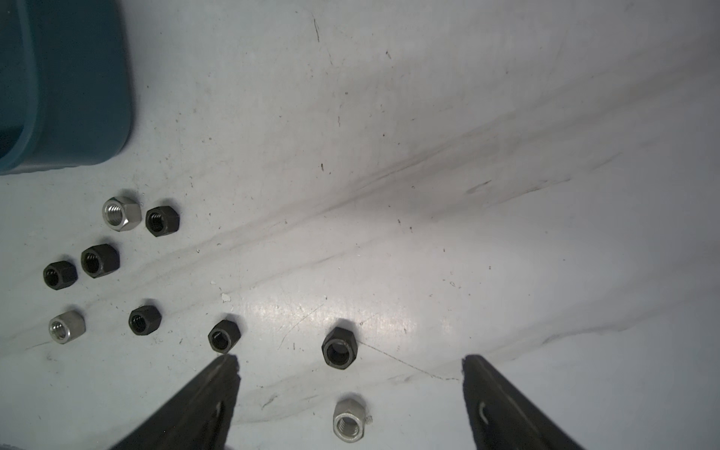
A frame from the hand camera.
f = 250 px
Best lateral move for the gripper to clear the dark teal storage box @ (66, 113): right.
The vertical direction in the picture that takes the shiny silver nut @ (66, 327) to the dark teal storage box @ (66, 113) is up.
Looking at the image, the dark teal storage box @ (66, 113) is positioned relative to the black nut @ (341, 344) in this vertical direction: up.
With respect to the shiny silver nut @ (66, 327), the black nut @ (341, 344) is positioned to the right in the frame.
